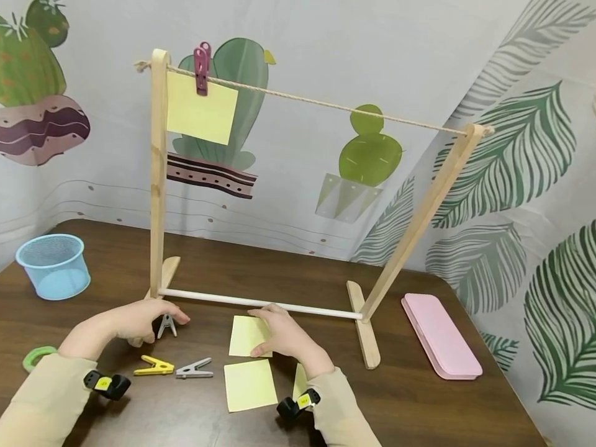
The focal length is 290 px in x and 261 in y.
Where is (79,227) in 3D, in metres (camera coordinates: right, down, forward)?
(-0.525, 0.012, 0.688)

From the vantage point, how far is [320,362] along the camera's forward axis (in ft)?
1.46

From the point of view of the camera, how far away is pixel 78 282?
529 mm

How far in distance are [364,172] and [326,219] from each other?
6.17 inches

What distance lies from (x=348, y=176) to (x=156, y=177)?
0.36 meters

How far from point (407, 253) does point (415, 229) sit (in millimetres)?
53

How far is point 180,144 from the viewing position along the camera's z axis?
0.56m

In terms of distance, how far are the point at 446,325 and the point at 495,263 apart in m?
0.21

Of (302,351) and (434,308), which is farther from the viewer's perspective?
(434,308)

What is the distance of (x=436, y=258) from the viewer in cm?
78.6

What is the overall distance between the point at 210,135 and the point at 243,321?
1.222ft

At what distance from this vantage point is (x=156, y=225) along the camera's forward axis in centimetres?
43.7

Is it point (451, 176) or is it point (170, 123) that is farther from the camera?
point (451, 176)

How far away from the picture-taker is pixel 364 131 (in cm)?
52.9

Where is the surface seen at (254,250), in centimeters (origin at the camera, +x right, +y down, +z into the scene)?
(-11.2, 7.7, 74.8)

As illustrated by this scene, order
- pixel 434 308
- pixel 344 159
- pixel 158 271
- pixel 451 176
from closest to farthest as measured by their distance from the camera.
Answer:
pixel 451 176 < pixel 158 271 < pixel 344 159 < pixel 434 308

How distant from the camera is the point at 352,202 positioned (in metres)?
0.65

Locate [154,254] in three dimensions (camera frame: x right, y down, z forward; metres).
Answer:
(-0.236, 0.056, 0.475)

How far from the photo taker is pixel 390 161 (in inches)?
22.58

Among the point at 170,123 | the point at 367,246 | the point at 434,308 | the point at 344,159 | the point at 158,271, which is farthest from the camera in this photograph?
the point at 367,246

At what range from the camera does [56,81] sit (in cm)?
48.6

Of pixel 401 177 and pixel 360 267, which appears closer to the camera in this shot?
pixel 401 177

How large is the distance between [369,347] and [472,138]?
0.44m
